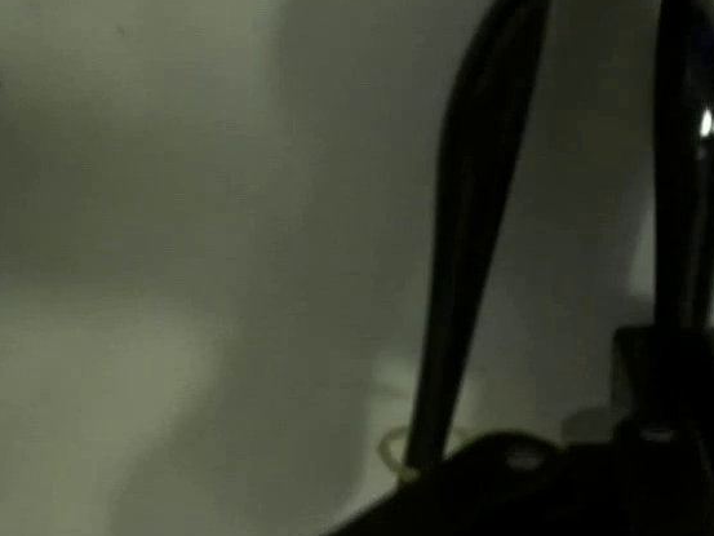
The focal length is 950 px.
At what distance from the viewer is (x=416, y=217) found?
16.3 cm

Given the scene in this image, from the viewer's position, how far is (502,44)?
0.466 feet

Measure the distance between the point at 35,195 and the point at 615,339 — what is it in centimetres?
10.5

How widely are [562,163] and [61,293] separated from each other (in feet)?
0.315

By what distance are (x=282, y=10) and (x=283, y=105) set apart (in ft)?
0.050

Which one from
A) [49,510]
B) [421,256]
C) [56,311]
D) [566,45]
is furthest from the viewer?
[49,510]

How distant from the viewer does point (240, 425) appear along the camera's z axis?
7.43 inches

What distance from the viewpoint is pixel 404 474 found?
0.180 meters

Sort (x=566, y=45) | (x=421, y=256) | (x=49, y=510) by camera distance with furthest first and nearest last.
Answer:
(x=49, y=510) > (x=421, y=256) > (x=566, y=45)

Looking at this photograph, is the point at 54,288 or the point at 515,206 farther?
the point at 54,288

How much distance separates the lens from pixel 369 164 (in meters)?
0.162

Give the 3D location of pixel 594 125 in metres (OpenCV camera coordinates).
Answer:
(0.038, -0.023, 0.149)

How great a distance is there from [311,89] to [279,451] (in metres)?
0.072

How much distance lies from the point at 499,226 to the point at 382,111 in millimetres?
27

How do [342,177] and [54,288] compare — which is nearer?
[342,177]

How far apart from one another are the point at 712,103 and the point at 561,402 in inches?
2.50

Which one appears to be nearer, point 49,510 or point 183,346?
point 183,346

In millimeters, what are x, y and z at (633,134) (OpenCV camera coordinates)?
(44, -22, 148)

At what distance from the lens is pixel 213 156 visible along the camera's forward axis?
0.168 metres

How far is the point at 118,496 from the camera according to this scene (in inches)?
7.97

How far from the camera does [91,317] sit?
0.186 metres

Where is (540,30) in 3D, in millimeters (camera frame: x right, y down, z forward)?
(28, -36, 140)

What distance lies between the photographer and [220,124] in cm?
16.5
